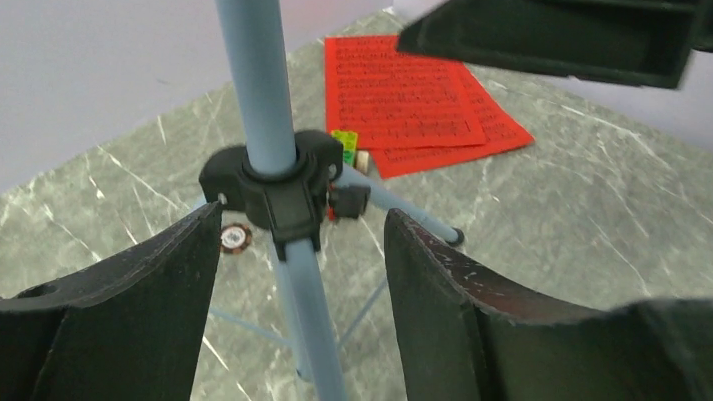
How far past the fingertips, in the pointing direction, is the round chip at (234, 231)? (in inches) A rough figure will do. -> 6 inches
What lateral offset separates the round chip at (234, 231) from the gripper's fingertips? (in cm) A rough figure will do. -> left by 9 centimetres
